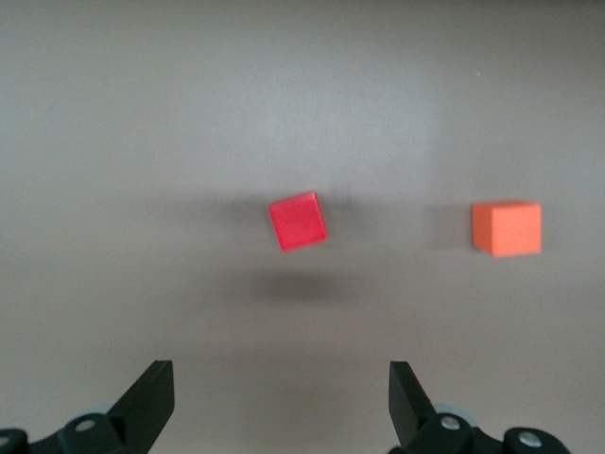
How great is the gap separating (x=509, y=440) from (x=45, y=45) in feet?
1.616

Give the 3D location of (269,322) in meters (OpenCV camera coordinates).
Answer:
(-0.042, 0.109, 0.438)

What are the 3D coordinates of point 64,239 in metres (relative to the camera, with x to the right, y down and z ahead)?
(-0.276, 0.010, 0.416)

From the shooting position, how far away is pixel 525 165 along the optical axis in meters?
0.401

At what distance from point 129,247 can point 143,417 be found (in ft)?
1.097

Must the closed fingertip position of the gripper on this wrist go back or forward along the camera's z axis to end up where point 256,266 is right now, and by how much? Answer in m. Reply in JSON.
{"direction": "forward", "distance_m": 0.260}

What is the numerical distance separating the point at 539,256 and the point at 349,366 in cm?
25.8

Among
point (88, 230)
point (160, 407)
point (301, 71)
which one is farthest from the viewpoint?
point (88, 230)

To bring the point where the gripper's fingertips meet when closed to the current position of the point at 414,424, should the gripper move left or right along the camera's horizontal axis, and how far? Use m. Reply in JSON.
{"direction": "right", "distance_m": 0.045}

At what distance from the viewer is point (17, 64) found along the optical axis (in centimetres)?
37.9

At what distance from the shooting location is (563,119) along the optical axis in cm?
39.1

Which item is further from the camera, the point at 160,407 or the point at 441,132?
the point at 441,132

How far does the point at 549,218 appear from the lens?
41.3 centimetres

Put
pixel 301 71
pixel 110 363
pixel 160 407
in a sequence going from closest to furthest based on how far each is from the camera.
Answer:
pixel 160 407, pixel 301 71, pixel 110 363

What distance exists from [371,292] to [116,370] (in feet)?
1.072

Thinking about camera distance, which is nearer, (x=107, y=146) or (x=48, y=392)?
(x=107, y=146)

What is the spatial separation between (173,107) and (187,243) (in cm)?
14.9

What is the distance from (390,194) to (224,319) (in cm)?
24.3

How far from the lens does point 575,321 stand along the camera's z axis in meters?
0.438

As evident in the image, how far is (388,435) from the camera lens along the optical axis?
18.41 inches

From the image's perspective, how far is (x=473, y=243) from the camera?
0.418m

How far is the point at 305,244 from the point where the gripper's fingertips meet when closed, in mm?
227

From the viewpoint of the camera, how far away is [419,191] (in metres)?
0.407

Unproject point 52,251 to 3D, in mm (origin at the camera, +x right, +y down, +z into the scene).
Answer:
(-292, 23, 419)

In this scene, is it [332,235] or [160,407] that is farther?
[332,235]

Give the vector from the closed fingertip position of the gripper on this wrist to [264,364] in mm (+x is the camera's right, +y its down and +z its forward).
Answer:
(-40, 102, 284)

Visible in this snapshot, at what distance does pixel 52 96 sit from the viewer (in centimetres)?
38.5
